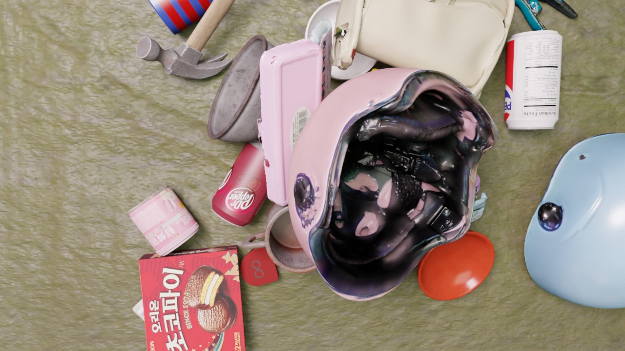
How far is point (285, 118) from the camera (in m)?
0.517
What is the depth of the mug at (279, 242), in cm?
61.5
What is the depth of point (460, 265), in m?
0.647
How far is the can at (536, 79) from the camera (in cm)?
63.7
